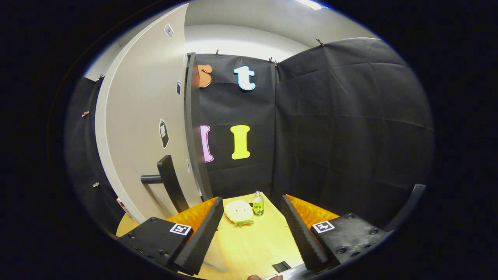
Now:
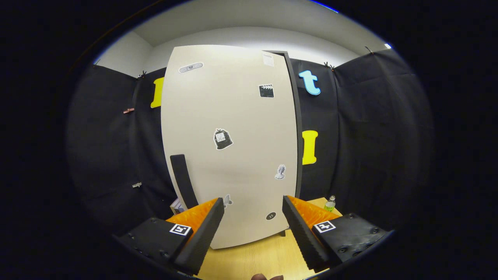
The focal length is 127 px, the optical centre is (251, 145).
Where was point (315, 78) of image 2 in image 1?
[252, 74]
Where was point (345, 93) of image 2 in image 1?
[284, 86]
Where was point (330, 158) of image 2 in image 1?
[268, 152]
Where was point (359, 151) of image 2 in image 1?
[296, 145]
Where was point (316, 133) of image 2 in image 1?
[247, 127]
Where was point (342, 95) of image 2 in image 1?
[281, 89]
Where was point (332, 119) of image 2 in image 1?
[266, 114]
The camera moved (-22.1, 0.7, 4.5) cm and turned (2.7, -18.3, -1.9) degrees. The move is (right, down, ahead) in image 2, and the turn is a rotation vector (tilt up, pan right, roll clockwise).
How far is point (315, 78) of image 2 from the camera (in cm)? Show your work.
Match in image 1: (252, 74)
Lens distortion: too large to triangulate
Depth by eye ≈ 84.7 cm
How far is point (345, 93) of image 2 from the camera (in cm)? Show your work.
Match in image 1: (284, 86)
Lens distortion: too large to triangulate
Depth by eye ≈ 77.5 cm
